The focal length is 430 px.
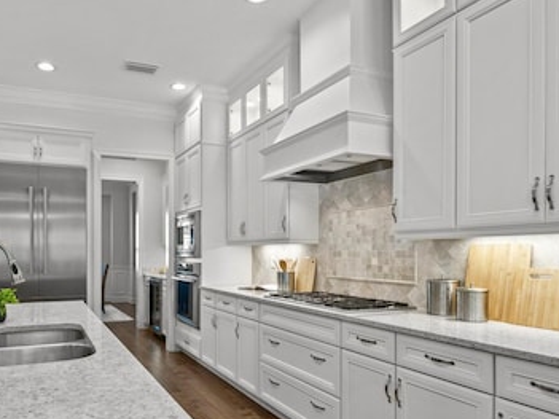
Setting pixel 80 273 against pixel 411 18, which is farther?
pixel 80 273

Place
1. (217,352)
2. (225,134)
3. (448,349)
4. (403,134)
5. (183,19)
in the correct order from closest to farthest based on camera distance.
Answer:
1. (448,349)
2. (403,134)
3. (183,19)
4. (217,352)
5. (225,134)

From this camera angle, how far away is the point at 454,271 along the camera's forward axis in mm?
2649

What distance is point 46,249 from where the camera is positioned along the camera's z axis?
13.3 ft

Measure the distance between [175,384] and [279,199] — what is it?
75.7 inches

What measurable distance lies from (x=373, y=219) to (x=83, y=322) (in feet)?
6.96

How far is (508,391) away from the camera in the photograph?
1.72 m

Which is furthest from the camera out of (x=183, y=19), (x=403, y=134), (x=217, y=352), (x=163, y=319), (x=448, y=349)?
(x=163, y=319)

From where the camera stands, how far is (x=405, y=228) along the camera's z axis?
257 cm

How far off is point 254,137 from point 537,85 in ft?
8.06

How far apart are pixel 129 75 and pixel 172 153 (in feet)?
4.12

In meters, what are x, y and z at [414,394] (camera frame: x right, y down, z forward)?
(0.60, 0.86, 2.06)

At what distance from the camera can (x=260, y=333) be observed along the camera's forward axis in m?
3.33

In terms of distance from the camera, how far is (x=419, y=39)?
8.41 ft

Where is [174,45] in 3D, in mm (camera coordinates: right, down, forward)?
(-914, -1364, 3723)

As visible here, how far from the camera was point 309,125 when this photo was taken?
9.93ft

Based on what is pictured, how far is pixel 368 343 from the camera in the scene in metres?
2.34

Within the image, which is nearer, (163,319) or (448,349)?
(448,349)

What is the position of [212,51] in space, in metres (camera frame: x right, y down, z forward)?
(-0.62, -1.35, 3.90)

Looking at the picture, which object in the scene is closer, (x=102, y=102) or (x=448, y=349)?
(x=448, y=349)

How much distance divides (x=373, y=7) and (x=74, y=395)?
287cm

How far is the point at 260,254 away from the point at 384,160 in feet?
6.32

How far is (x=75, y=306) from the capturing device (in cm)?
240
